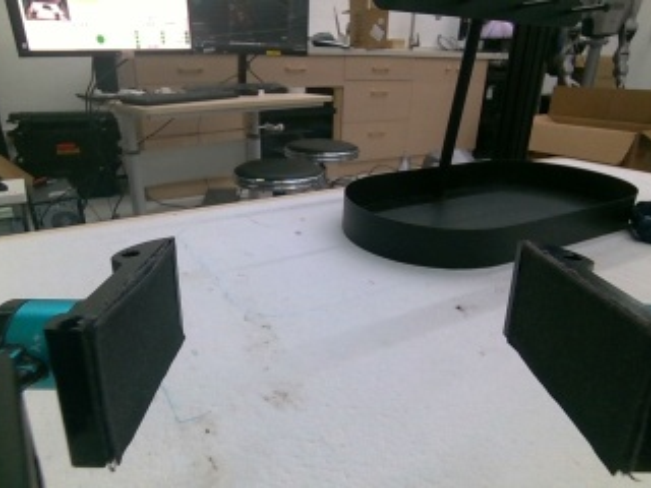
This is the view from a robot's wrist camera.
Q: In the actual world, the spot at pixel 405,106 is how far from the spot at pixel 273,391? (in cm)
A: 242.9
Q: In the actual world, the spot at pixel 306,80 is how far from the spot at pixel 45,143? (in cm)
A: 132.0
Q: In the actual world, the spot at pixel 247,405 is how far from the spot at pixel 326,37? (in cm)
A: 253.2
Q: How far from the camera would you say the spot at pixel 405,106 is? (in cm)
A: 244.4
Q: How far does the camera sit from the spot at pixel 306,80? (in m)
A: 2.042
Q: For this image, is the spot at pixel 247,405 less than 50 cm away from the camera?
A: Yes.
